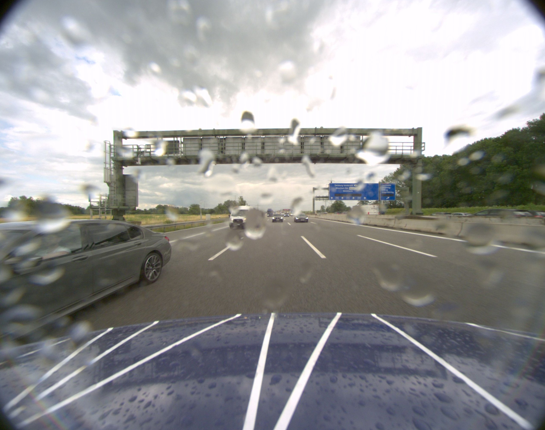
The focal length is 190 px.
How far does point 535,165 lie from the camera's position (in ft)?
188

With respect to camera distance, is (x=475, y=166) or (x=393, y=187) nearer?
(x=393, y=187)

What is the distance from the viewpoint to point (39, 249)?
2.57 meters

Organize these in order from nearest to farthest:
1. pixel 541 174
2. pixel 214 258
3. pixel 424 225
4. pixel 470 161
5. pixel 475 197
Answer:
pixel 214 258, pixel 424 225, pixel 541 174, pixel 475 197, pixel 470 161

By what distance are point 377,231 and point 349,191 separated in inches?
2074

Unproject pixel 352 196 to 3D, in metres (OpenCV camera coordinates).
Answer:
(26.47, -5.98, 64.07)

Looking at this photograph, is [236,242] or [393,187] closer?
[236,242]

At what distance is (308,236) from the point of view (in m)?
13.0

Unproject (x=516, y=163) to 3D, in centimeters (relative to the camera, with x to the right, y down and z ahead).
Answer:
(7779, -1627, 6138)

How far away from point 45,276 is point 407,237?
47.1ft

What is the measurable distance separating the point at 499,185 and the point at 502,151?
431 inches

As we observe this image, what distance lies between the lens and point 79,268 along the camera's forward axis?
2873 mm

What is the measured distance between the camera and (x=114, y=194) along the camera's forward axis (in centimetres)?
1758

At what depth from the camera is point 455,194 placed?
7766cm

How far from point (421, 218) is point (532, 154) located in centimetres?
7444

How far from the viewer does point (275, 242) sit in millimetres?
10787

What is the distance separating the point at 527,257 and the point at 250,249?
979cm

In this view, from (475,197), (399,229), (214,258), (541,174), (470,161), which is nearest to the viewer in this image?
(214,258)

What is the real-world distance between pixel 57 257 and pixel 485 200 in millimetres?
97883

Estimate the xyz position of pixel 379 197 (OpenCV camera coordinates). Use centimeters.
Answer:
(3533, -568, 6379)

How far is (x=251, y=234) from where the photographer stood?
49.3ft

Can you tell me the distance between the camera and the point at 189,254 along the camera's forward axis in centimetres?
822
